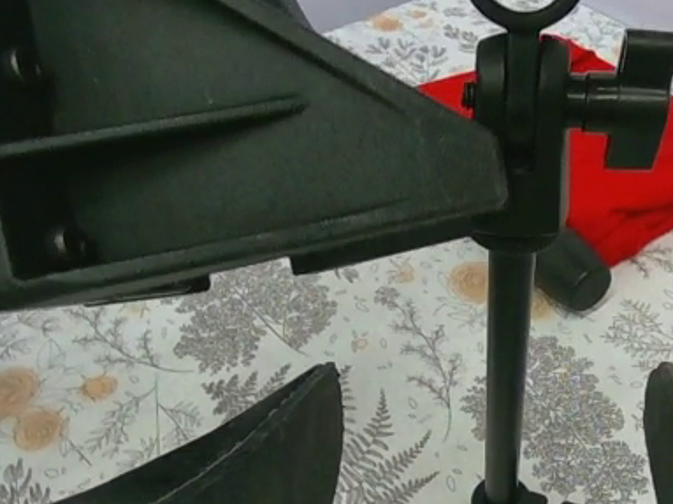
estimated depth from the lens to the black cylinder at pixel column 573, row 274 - 46 cm
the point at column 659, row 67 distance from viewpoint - 13 cm
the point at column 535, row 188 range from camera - 14 cm
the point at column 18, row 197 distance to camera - 13 cm
